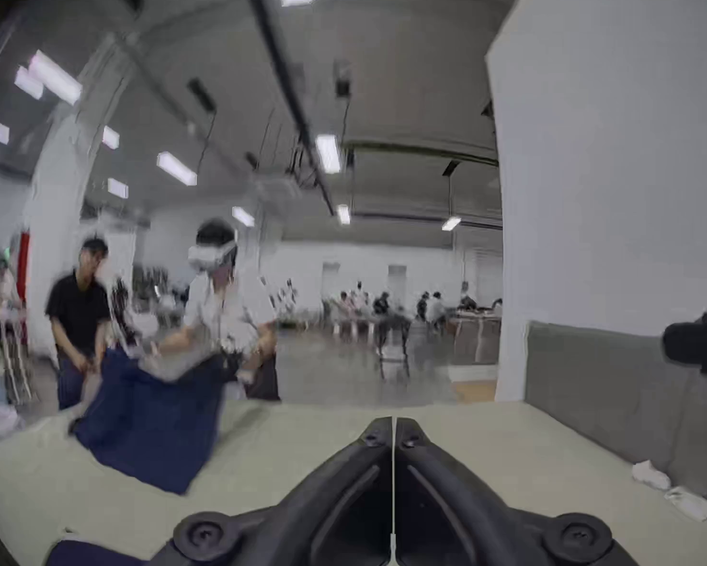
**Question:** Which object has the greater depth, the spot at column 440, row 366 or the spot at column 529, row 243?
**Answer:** The spot at column 440, row 366.

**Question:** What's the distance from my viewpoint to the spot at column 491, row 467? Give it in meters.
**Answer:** 0.55 m.

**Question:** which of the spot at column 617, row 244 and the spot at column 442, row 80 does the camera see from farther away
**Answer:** The spot at column 442, row 80.

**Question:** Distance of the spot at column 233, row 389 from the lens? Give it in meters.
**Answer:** 1.27 m.

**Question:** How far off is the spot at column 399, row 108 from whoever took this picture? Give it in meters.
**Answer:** 5.20 m.

